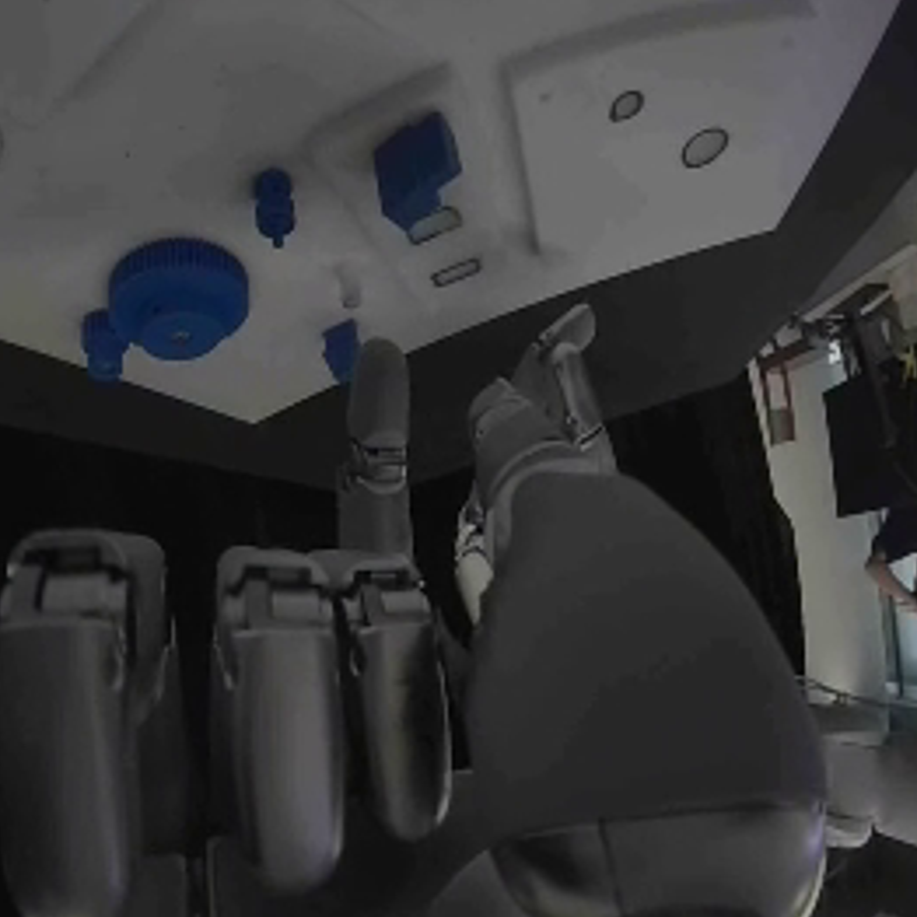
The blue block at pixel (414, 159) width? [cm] 2.9 centimetres
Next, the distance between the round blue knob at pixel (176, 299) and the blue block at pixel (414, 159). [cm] 10.4 centimetres
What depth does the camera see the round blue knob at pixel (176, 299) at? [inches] 6.4 inches
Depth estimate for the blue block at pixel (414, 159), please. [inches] 5.3 inches
